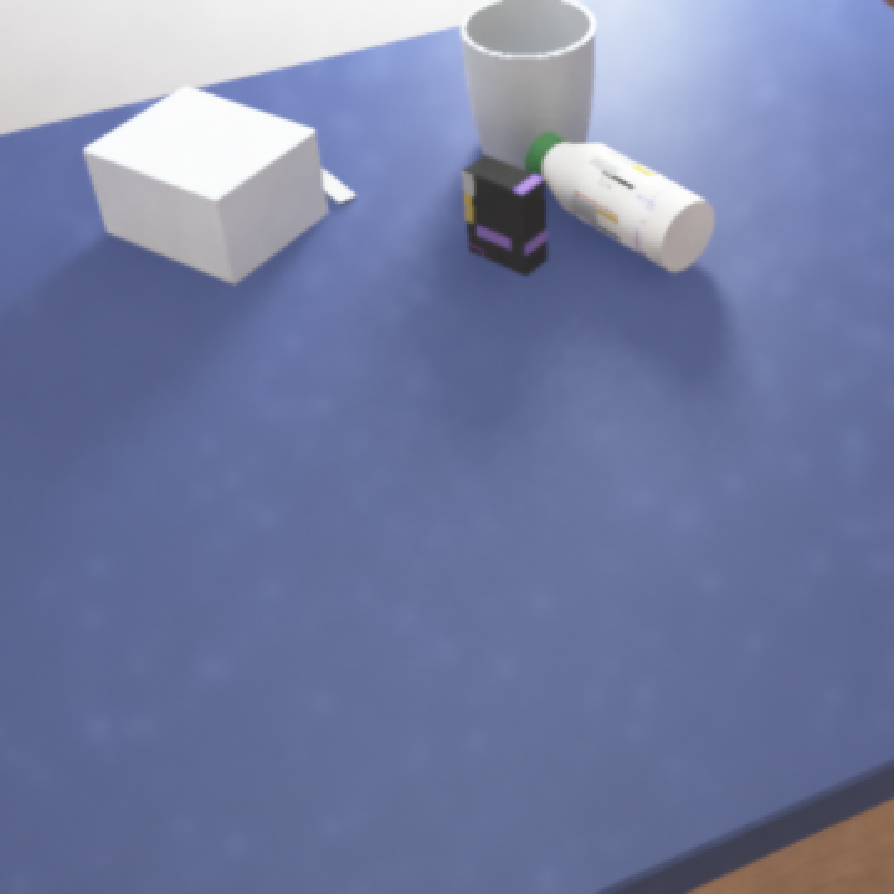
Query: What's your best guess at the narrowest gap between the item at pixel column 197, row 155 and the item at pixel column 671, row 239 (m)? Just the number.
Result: 0.123
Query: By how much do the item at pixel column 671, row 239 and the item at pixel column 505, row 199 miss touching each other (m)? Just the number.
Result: 0.031
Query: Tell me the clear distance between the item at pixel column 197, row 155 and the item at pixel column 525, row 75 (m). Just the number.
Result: 0.107
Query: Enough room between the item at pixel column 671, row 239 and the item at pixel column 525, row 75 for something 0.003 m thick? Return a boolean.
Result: true
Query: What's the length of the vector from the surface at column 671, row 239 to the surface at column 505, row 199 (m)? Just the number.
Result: 0.096
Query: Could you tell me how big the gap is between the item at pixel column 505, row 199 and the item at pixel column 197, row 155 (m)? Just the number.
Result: 0.099
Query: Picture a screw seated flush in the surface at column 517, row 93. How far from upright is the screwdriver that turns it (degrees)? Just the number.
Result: 88
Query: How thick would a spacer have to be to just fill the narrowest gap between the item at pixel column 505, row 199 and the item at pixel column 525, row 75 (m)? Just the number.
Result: 0.068
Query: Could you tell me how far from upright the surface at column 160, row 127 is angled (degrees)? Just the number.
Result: 90
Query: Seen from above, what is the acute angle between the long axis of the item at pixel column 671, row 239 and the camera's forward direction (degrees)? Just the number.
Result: 35
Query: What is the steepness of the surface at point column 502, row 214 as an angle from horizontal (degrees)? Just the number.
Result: 90
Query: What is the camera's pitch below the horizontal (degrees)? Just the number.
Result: 43
